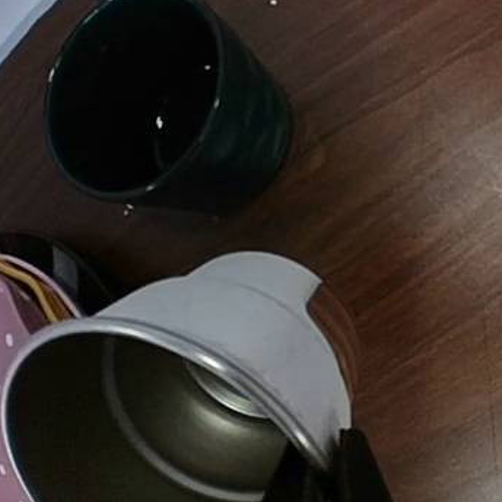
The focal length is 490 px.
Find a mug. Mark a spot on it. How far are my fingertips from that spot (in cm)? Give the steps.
Where the fingertips would meet: at (327, 450), depth ~ 9.3 cm
Mug: at (165, 114), depth ~ 24.9 cm
Forward = object depth - fingertip depth = 24.9 - 9.3 = 15.6 cm
Right of the fingertips ~ -8.4 cm
Down from the fingertips ~ -9.6 cm
Distance = sqrt(forward**2 + right**2 + down**2) = sqrt(15.6**2 + (-8.4)**2 + (-9.6)**2) = 20.2 cm
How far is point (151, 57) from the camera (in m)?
0.217
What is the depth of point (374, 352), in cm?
22.1
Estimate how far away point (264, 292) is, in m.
0.108
